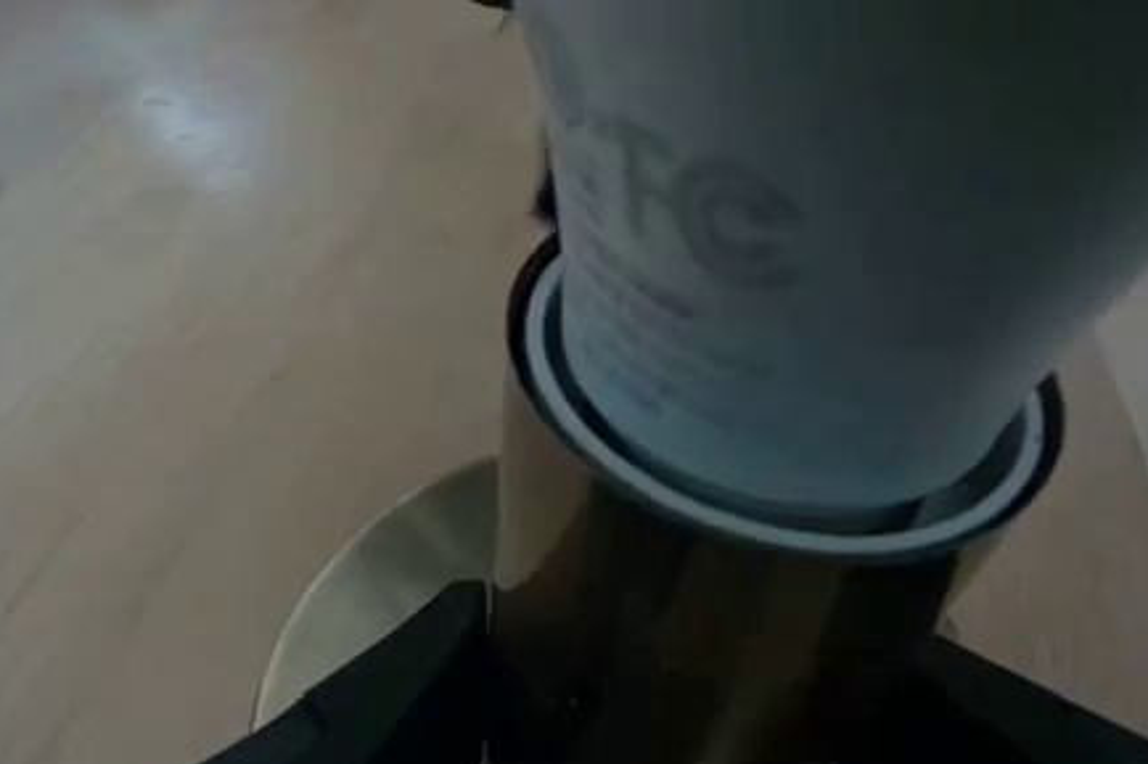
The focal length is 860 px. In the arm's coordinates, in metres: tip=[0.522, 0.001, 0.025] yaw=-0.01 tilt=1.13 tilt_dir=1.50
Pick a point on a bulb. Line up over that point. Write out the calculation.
Bulb: pixel (884, 212)
Going straight down, the gripper lands at: (626, 718)
Error right in the image: about -0.001 m
Error up in the image: about -0.022 m, after correcting for the viewing angle (in raw pixels, the point is above the landing spot)
Image right, in the arm's axes = (cos(yaw), sin(yaw)) = (cos(-0.01), sin(-0.01)) = (1.000, -0.010)
Image up, in the arm's axes = (-sin(yaw), cos(yaw)) = (0.010, 1.000)
Move = error right * image right + error up * image up = -0.001 * (1.000, -0.010) + (-0.022) * (0.010, 1.000) = (-0.001, -0.022) m
New position = tip + move = (0.522, 0.001) + (-0.001, -0.022) = (0.521, -0.021) m
Distance to move = sqrt((-0.001)^2 + (-0.022)^2) = 0.022 m
Lined up already (within 0.02 m)? 0.022 >= 0.02, so no
